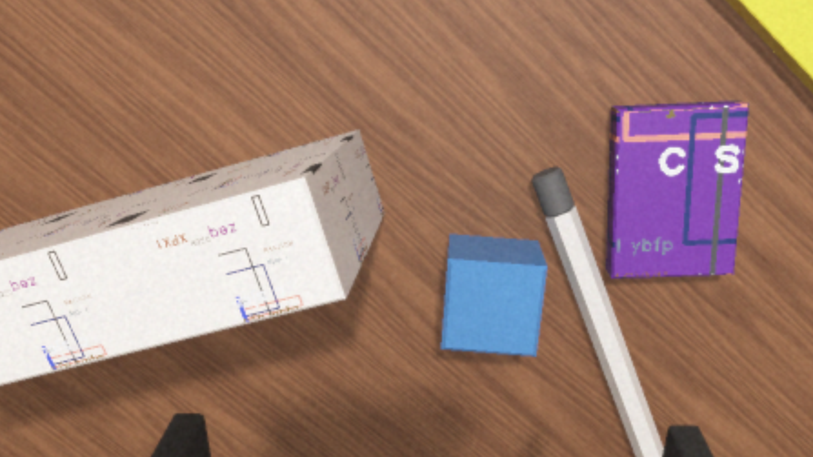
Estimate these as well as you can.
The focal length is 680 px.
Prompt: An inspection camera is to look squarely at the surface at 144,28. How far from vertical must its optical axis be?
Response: around 0°

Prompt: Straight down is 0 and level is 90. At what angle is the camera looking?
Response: around 16°

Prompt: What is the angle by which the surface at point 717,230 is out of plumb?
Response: around 90°

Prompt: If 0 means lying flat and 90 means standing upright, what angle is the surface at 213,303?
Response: around 0°

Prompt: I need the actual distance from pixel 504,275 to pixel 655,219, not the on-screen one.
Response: around 6cm

